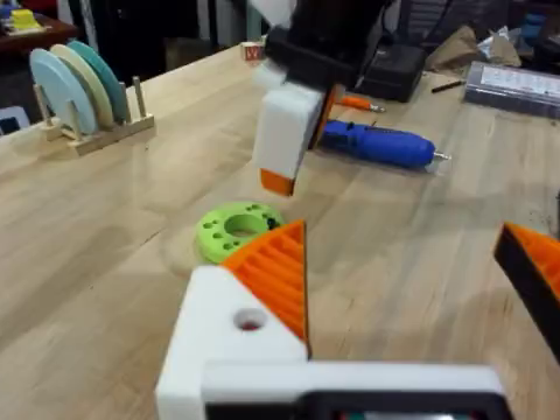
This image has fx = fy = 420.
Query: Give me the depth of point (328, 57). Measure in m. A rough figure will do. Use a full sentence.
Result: Seen from the camera, point (328, 57) lies at a depth of 0.27 m.
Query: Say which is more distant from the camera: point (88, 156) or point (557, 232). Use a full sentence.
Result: Of point (88, 156) and point (557, 232), the one farther from the camera is point (88, 156).
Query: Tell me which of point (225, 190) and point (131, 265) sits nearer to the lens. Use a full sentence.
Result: Of the two, point (225, 190) and point (131, 265), the one nearest the camera is point (131, 265).
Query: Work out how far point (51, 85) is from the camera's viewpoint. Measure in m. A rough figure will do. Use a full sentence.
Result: Point (51, 85) lies at roughly 0.56 m from the camera.
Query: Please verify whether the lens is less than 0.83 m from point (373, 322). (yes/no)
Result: yes
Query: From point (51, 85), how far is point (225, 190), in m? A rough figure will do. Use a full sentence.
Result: As the crow flies, point (51, 85) to point (225, 190) is 0.26 m.
